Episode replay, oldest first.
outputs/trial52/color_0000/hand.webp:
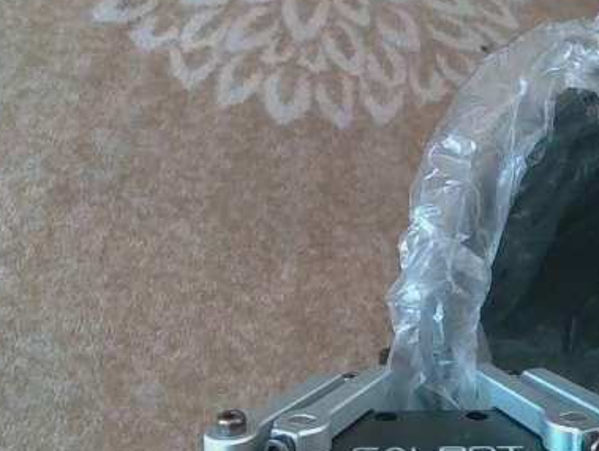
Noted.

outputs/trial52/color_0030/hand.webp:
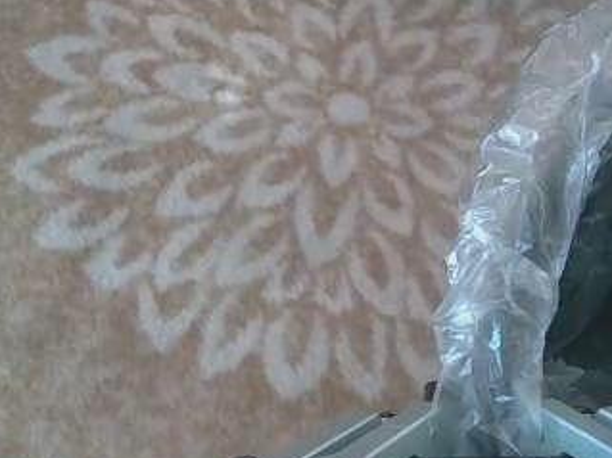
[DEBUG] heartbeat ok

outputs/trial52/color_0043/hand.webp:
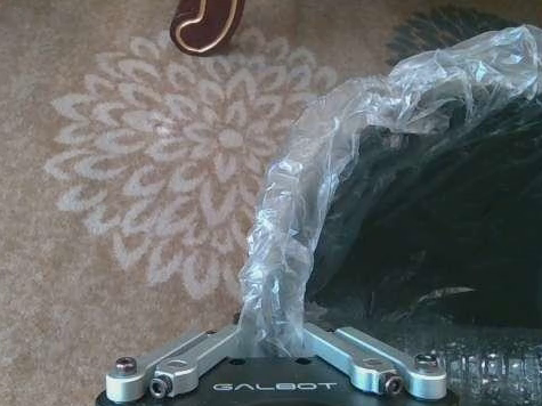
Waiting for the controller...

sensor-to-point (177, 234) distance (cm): 51
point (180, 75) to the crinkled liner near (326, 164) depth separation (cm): 47
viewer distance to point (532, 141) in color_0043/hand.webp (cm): 22
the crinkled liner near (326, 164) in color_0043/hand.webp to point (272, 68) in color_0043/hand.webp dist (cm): 55
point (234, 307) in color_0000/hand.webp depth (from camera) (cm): 46
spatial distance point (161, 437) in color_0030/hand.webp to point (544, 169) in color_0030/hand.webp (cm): 36
